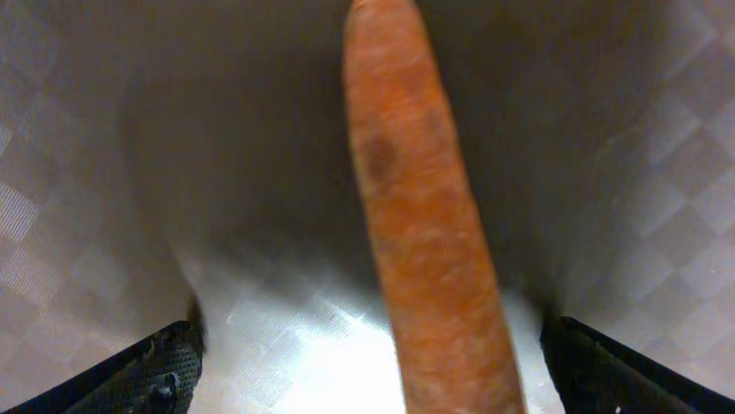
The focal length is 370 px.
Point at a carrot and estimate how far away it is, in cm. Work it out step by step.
Location: (425, 229)
Opposite edges: (367, 222), (472, 198)
Apparent size = sqrt((472 - 367)^2 + (222 - 198)^2) = 108 px
Real size: about 2.0 cm
Depth = focal length * real size / apparent size = 370 * 2.0 / 108 = 6.9 cm
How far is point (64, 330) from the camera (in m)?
0.096
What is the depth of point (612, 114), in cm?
8.1
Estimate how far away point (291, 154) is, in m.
0.083
